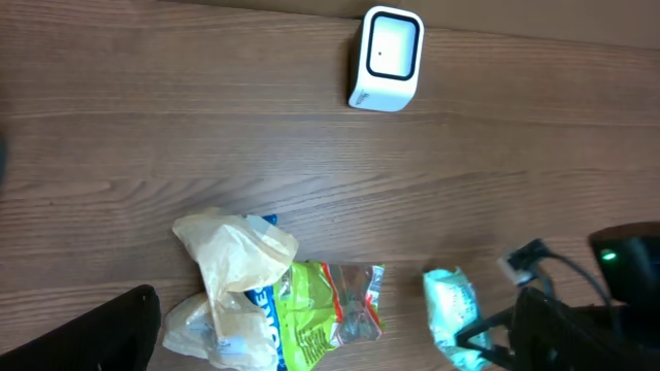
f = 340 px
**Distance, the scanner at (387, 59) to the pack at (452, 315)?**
Roughly 13.4 inches

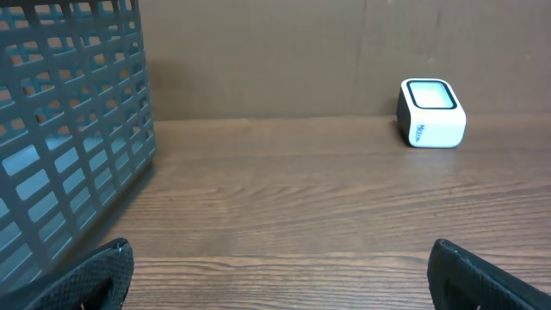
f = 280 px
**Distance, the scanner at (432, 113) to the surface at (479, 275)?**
Roughly 18.2 inches

